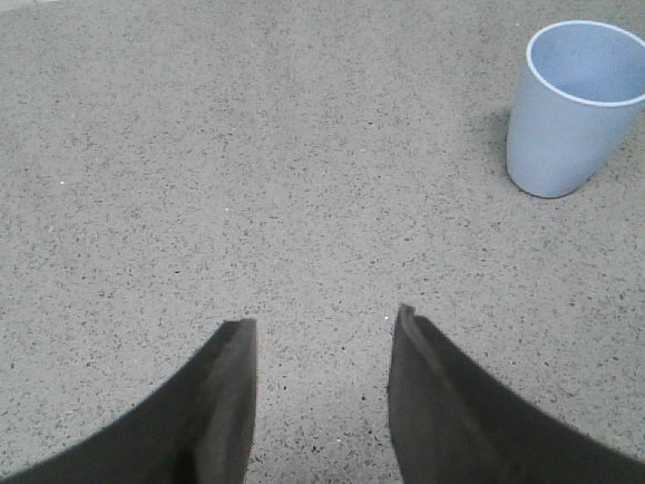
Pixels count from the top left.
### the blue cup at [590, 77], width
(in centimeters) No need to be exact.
7 centimeters.

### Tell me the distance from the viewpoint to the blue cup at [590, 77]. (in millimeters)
377 millimeters.

